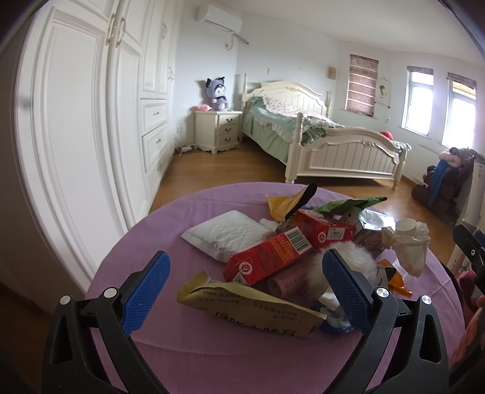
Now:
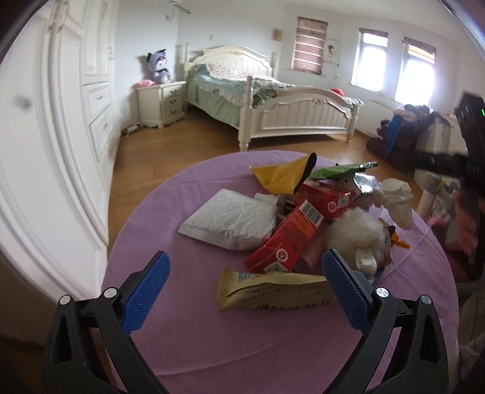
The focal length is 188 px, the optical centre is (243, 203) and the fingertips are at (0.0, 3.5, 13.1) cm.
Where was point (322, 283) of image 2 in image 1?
[279, 306]
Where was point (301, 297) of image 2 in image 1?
[259, 317]
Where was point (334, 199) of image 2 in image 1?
[325, 230]
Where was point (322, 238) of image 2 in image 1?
[305, 268]
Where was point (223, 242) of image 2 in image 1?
[212, 252]
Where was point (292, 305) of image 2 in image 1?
[249, 322]
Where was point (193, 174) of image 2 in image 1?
[213, 194]
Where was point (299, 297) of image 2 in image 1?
[257, 317]
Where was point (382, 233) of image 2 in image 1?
[372, 272]
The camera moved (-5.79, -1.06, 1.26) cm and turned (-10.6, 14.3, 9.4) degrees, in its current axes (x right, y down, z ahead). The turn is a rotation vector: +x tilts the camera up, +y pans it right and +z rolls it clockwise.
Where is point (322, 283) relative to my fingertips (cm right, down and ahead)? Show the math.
Same point in image 1: (279, 306)
Lens distortion: large, but it mostly cancels out here
With the camera's turn undone = (279, 306) rotated by (10.6, -14.3, -9.4) degrees = (243, 260)
Shift in x = 243 − 322 = -79 px
Pixels from centre = 243 − 243 = 0 px
Depth = (focal length × move right − pixels from centre × move ahead) / shift = (188 × (-5.79) − 0 × 1.26) / (-79) = (-1088.52 − 0) / (-79) = -1088.52 / (-79) = 13.8 cm
Right of the camera ≈ 6.6 cm
Down from the camera ≈ 6.8 cm
Offset = (right, down, depth) − fingertips = (6.6, 6.8, 13.8) − (0.0, 3.5, 13.1) = (6.6, 3.3, 0.7) cm
Between the fingers? no
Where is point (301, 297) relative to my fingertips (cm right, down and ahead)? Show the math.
Same point in image 1: (259, 317)
Lens distortion: large, but it mostly cancels out here
With the camera's turn undone = (259, 317) rotated by (10.6, -14.3, -9.4) degrees = (227, 274)
Shift in x = 227 − 301 = -74 px
Pixels from centre = 227 − 243 = -16 px
Depth = (focal length × move right − pixels from centre × move ahead) / shift = (188 × (-5.79) − (-16) × 1.26) / (-74) = (-1088.52 − (-20.16)) / (-74) = -1068.36 / (-74) = 14.4 cm
Right of the camera ≈ 5.1 cm
Down from the camera ≈ 8.2 cm
Offset = (right, down, depth) − fingertips = (5.1, 8.2, 14.4) − (0.0, 3.5, 13.1) = (5.1, 4.7, 1.3) cm
Between the fingers? no
